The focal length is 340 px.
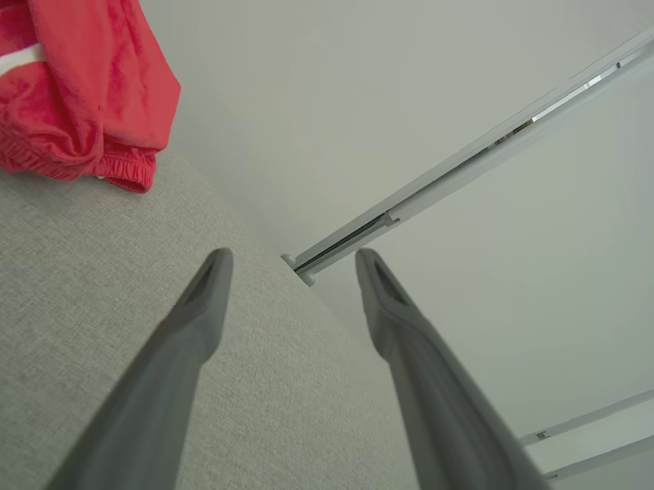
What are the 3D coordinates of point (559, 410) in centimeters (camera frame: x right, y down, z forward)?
(77.2, 55.1, 114.9)

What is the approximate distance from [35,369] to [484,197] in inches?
32.15

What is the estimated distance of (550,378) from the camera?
106.8 cm

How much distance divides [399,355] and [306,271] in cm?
79.6

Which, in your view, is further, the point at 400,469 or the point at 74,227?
the point at 400,469

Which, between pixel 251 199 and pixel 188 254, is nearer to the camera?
pixel 188 254

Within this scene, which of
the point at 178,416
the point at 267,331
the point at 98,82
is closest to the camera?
the point at 178,416

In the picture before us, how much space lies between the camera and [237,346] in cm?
28.1

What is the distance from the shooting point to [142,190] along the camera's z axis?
274 mm

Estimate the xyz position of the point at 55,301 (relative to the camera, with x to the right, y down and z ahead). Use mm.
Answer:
(-154, 33, 177)

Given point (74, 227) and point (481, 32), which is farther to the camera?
point (481, 32)

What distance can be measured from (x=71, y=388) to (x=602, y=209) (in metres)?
1.008

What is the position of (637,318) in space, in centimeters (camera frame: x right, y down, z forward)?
(86.2, 20.6, 95.8)

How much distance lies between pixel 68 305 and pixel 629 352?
1374 millimetres

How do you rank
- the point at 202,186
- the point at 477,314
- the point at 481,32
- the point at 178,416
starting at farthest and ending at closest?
the point at 477,314 → the point at 481,32 → the point at 202,186 → the point at 178,416

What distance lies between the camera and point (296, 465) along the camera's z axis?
265 millimetres

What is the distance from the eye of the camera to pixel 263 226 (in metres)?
0.779

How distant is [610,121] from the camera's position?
2.300ft

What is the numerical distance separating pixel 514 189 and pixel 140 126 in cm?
77.0

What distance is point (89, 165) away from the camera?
0.187 metres

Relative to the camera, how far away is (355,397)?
1.342 ft

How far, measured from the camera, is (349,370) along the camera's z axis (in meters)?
0.439

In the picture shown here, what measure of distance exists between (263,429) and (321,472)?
7.4cm
